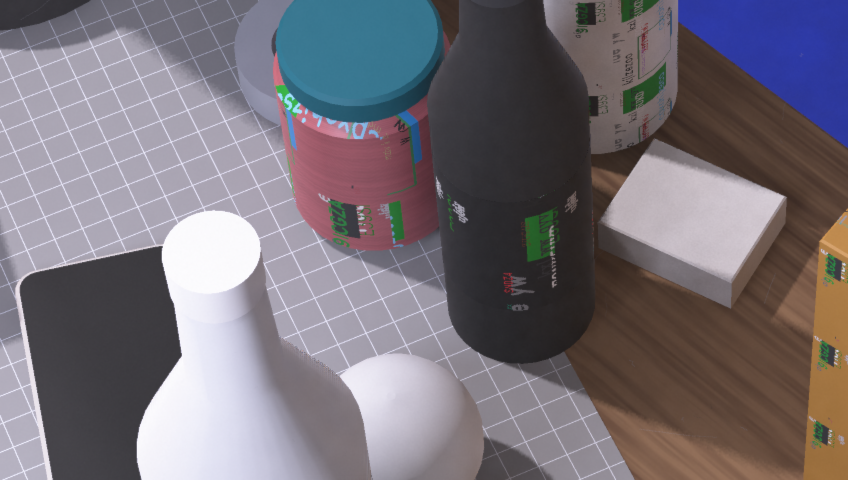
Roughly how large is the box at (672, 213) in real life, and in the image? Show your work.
True span ≈ 6.4 cm
Opposite edges: (620, 189), (764, 255)
Span in the image = √((764 − 620)² + (255 − 189)²) = 158 px
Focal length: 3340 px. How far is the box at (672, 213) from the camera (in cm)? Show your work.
Distance = focal length × true span / span in the image = 3340 × 6.4 / 158 = 135.3 cm
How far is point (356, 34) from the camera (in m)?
1.299
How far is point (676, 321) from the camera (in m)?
1.342
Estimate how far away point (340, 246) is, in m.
1.371
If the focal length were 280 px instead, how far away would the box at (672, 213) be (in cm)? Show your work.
Distance = focal length × true span / span in the image = 280 × 6.4 / 158 = 11.3 cm
